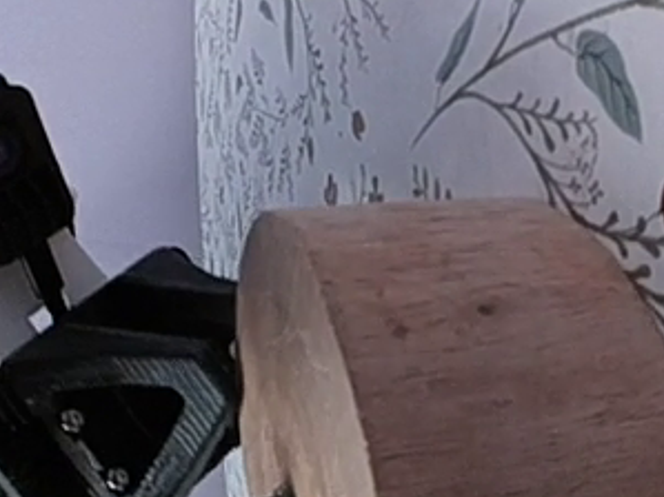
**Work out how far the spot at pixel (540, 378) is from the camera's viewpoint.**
0.09 metres

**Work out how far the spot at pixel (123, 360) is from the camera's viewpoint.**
0.18 metres

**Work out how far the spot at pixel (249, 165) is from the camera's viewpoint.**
0.41 metres

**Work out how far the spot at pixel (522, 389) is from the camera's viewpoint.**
0.09 metres

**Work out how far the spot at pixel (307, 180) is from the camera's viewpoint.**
0.29 metres

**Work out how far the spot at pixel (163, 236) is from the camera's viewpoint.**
0.69 metres

